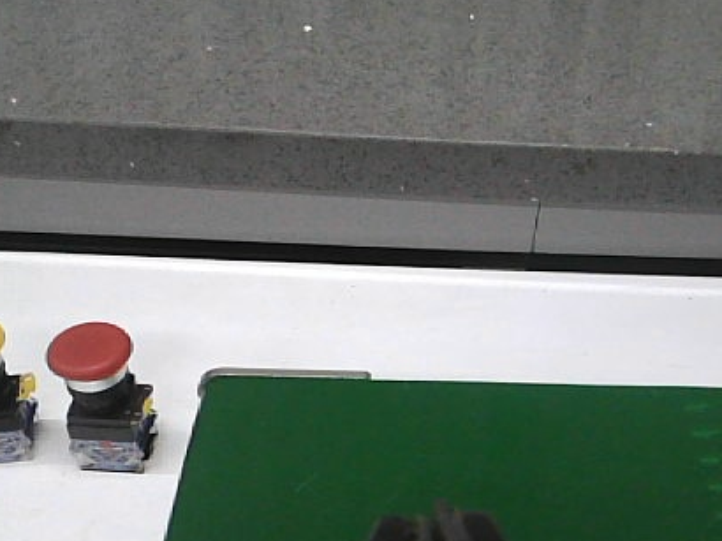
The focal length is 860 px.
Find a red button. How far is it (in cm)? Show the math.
Location: (87, 351)
Opposite edges: (48, 351), (131, 351)
Size in the image = 131 − 48 = 83 px
Actual size ≈ 3.7 cm
Depth = focal length × actual size ÷ size in the image = 860 × 3.7 ÷ 83 = 38.3 cm
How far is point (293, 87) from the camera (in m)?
0.560
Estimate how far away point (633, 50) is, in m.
0.626
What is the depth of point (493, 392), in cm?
40.4
